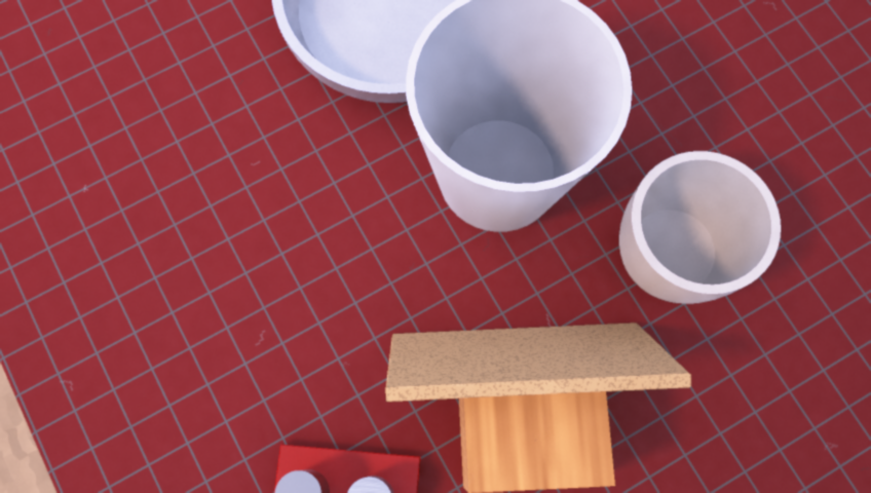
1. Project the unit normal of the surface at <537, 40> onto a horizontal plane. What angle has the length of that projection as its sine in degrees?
82
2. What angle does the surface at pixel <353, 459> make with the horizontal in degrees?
0
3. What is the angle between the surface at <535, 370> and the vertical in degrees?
24
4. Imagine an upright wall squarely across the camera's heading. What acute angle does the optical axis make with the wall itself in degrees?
15
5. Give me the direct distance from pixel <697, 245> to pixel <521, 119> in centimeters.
10.5
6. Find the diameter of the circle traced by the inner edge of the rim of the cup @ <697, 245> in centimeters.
5.5
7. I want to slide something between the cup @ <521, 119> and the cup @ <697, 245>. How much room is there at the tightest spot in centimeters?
2.4
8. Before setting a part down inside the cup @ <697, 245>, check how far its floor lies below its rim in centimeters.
5.0
